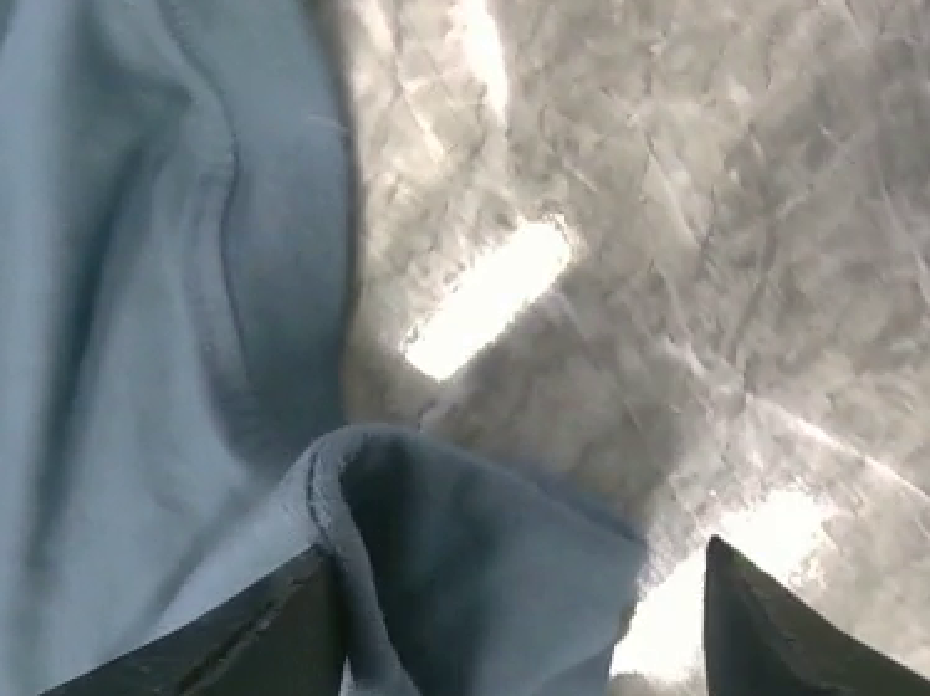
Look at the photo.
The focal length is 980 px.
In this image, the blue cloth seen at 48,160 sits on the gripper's left.
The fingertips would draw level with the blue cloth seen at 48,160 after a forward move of 0.096 m.
